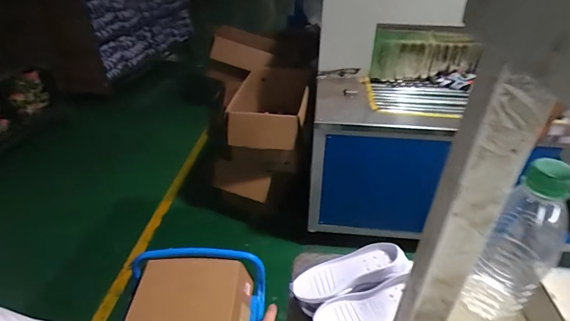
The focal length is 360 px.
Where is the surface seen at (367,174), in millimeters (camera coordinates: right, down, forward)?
(375, 66, 1631)

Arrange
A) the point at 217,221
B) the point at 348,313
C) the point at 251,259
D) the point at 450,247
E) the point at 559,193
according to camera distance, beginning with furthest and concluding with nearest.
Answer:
the point at 217,221 > the point at 251,259 > the point at 348,313 > the point at 450,247 > the point at 559,193

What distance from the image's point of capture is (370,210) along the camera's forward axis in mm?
1709

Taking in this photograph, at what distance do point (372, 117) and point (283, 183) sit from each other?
2.157 feet

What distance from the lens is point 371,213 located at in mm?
1717

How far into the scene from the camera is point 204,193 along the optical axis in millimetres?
2077

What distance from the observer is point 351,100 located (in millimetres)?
1615

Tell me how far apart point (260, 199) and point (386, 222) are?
0.66 m

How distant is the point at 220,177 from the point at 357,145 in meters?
0.82

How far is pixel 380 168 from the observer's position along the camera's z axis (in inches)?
63.28

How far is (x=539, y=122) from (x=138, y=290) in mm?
992

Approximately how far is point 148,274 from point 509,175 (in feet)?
3.12

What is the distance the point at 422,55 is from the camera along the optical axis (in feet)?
5.45

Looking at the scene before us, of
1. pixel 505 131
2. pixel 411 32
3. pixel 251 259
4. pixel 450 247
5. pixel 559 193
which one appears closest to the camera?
pixel 505 131

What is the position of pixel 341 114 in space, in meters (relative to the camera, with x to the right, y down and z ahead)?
(0.247, -0.200, 1.559)

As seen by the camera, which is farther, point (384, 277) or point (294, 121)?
point (294, 121)

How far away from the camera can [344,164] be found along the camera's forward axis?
5.286 feet

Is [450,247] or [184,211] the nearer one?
[450,247]

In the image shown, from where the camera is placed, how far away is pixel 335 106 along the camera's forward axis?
5.346 ft

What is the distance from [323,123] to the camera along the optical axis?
58.40 inches

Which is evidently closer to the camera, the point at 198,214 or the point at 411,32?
the point at 411,32

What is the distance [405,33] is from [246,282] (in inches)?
51.55

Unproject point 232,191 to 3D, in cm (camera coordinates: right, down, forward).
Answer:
(-29.3, 17.0, 197.5)
